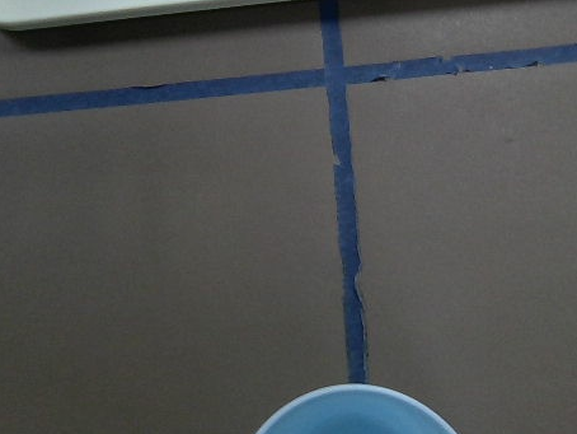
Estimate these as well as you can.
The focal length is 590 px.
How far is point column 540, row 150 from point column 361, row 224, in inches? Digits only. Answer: 3.6
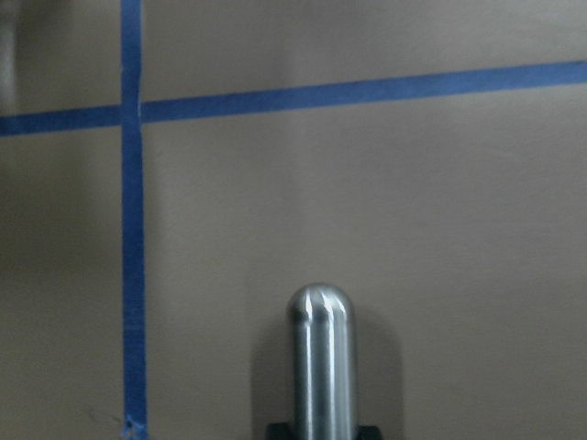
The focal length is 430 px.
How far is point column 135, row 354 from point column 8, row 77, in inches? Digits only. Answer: 5.6
